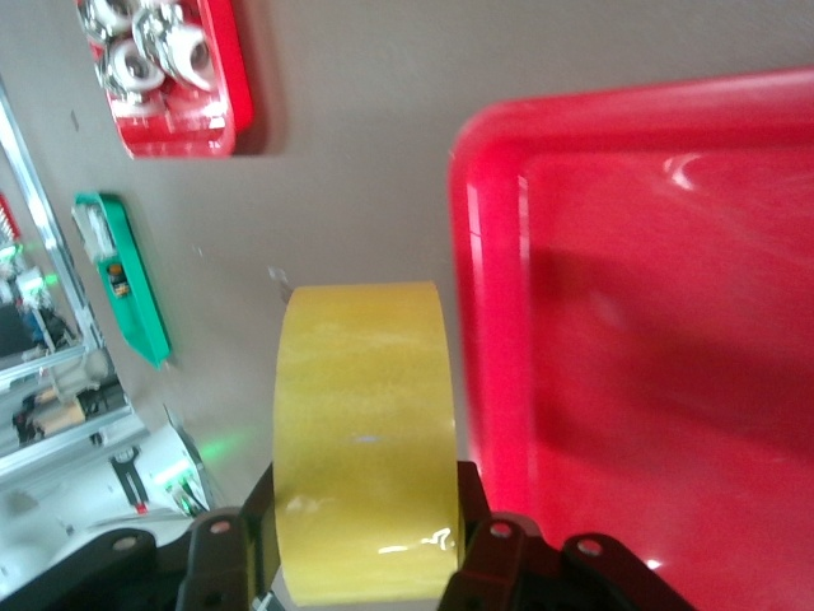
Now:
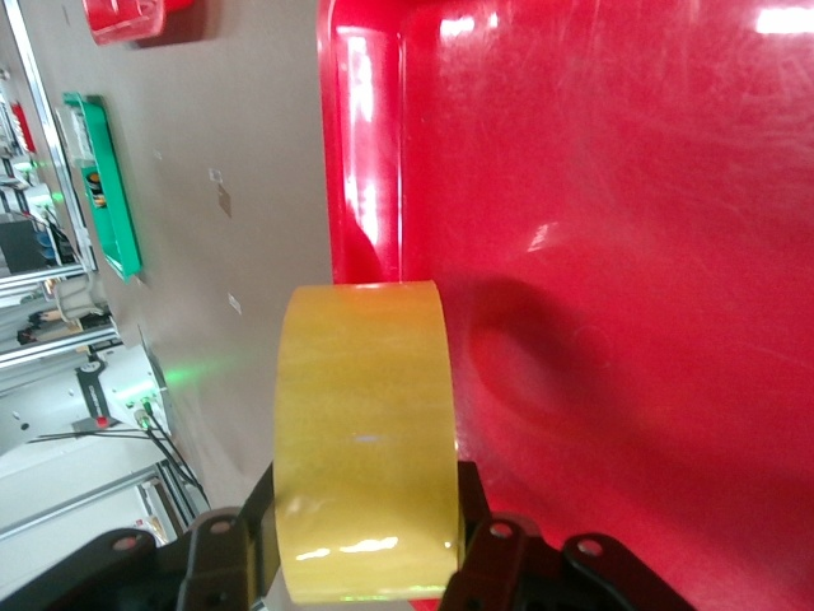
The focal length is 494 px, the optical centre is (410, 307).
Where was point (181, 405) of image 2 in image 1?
[221, 480]
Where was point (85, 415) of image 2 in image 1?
[126, 506]
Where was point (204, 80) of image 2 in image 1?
[264, 190]
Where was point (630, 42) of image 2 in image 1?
[783, 200]
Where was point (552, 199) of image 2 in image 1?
[703, 317]
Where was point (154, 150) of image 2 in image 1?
[193, 247]
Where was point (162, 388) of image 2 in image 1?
[198, 466]
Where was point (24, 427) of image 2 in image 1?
[69, 530]
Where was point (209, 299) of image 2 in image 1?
[267, 384]
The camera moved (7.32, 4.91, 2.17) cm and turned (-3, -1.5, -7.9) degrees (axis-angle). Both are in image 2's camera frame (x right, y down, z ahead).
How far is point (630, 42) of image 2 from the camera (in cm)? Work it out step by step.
In image 1: (783, 200)
Lens distortion: small
Corrected for the turn = (783, 200) rotated by (3, 1.5, 7.9) degrees = (821, 225)
Disparity in x = 821 − 630 = 191 px
Pixels from centre = 821 − 410 = 411 px
Depth = (focal length × move right − pixels from centre × move ahead) ÷ disparity = (494 × 7.32 − 411 × 2.17) ÷ 191 = (3616.08 − 891.87) ÷ 191 = 2724.21 ÷ 191 = 14.3 cm
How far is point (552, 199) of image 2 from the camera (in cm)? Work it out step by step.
In image 1: (703, 317)
Lens distortion: small
Corrected for the turn = (703, 317) rotated by (3, 1.5, 7.9) degrees = (718, 333)
Disparity in x = 718 − 552 = 166 px
Pixels from centre = 718 − 410 = 308 px
Depth = (focal length × move right − pixels from centre × move ahead) ÷ disparity = (494 × 7.32 − 308 × 2.17) ÷ 166 = (3616.08 − 668.36) ÷ 166 = 2947.72 ÷ 166 = 17.8 cm
